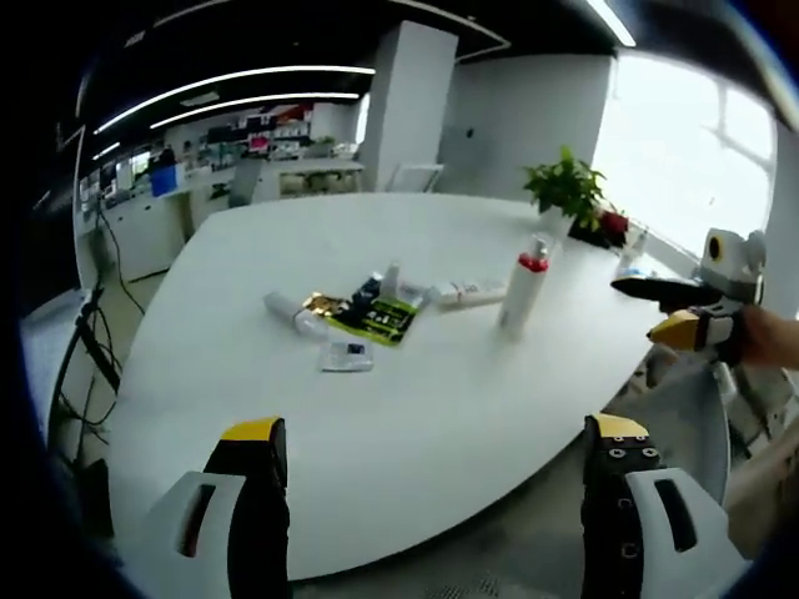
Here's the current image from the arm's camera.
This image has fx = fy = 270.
Should a rope on the potted plant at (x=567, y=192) be pulled leftwards to centre it in the frame? Return JSON.
=> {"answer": "yes"}
Which direction of camera yaw, right or left, would bring the potted plant closer to the middle of the image? Return JSON.
=> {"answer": "right"}
